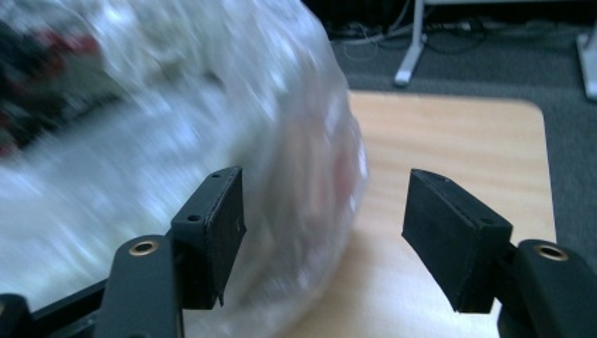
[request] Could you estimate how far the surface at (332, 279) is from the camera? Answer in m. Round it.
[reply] 0.27
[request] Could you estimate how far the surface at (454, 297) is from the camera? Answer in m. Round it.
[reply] 0.08
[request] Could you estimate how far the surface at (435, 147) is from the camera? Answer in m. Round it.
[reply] 0.35
